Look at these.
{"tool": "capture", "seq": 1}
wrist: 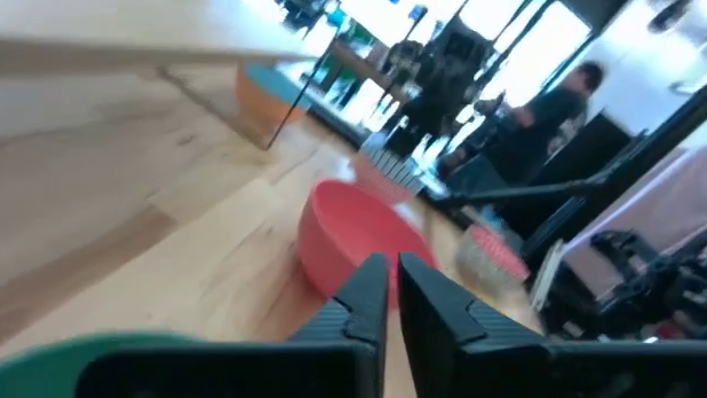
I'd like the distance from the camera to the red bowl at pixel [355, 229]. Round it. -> about 0.42 metres
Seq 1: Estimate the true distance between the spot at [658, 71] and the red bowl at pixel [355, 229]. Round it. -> about 3.55 metres
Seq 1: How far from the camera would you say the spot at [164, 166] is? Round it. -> about 0.36 metres
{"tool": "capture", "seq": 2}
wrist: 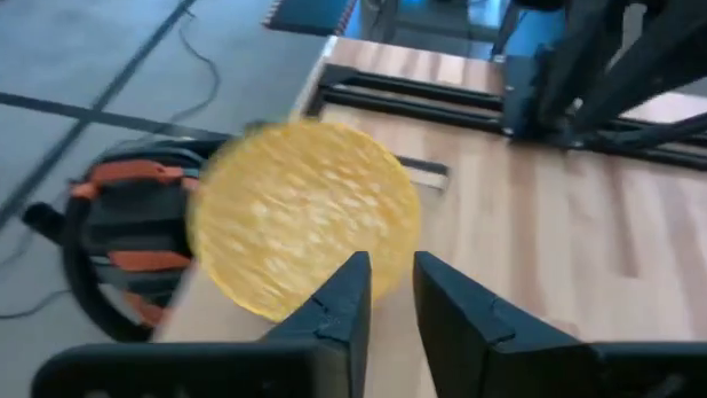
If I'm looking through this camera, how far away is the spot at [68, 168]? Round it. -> about 1.62 metres
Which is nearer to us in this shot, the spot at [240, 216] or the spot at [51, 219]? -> the spot at [240, 216]
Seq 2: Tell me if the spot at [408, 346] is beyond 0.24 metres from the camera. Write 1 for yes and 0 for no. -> 1
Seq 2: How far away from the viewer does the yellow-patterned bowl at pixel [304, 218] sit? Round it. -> about 0.21 metres
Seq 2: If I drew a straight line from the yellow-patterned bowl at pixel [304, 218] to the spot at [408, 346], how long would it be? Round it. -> about 0.28 metres
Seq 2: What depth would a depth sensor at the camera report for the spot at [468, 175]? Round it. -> about 0.58 metres
